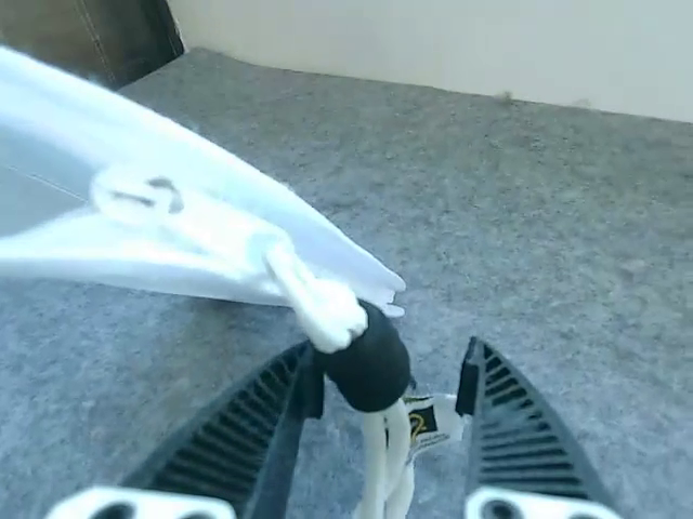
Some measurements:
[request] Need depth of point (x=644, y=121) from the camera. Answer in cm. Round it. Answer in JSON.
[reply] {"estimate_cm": 36}
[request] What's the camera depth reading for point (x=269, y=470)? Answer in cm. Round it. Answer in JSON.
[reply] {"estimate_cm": 9}
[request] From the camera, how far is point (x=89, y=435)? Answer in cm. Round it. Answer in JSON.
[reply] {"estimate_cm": 24}
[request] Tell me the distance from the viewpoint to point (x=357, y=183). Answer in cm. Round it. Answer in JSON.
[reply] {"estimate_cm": 36}
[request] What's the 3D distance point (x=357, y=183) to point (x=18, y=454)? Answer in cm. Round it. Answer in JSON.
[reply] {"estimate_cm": 26}
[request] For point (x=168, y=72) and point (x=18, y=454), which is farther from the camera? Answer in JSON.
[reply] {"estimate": "point (x=168, y=72)"}
